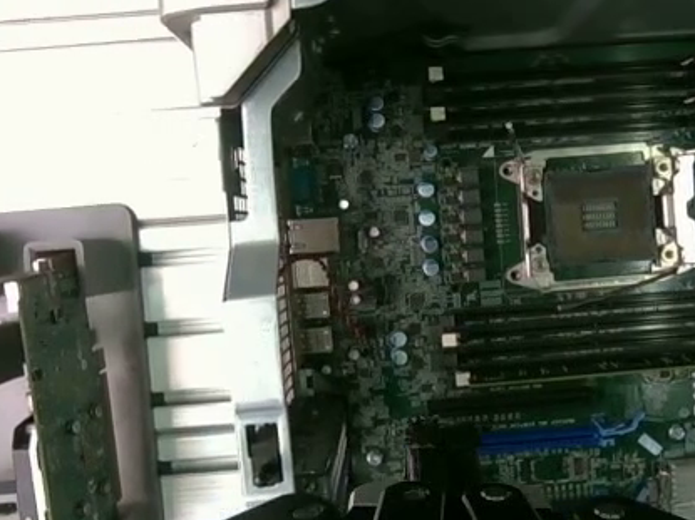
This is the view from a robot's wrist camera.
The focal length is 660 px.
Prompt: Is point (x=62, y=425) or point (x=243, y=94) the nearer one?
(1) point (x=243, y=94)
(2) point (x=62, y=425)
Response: (1) point (x=243, y=94)

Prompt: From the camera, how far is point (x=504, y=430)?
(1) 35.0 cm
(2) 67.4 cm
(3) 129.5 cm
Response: (1) 35.0 cm

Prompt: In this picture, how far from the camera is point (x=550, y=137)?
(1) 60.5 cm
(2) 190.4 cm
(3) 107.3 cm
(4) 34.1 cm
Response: (4) 34.1 cm

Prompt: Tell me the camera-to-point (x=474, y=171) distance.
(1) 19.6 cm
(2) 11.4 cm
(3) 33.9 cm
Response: (3) 33.9 cm

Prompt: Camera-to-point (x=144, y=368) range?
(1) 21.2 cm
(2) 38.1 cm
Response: (2) 38.1 cm

